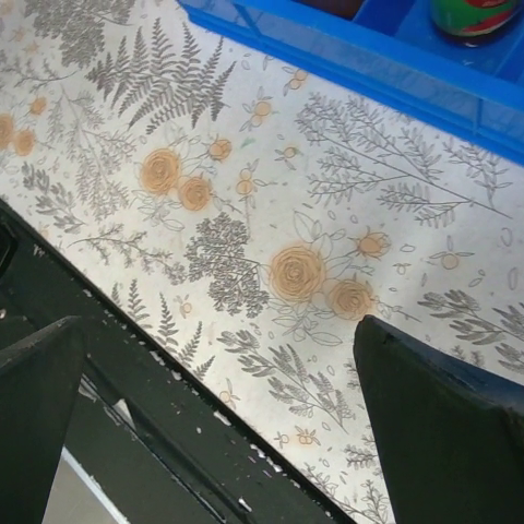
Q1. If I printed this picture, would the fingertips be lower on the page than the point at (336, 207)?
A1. yes

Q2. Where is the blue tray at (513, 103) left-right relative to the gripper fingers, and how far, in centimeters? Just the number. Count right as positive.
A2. 12.8

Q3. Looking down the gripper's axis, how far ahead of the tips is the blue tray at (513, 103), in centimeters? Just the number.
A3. 10.3

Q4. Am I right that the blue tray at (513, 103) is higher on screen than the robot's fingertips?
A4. yes

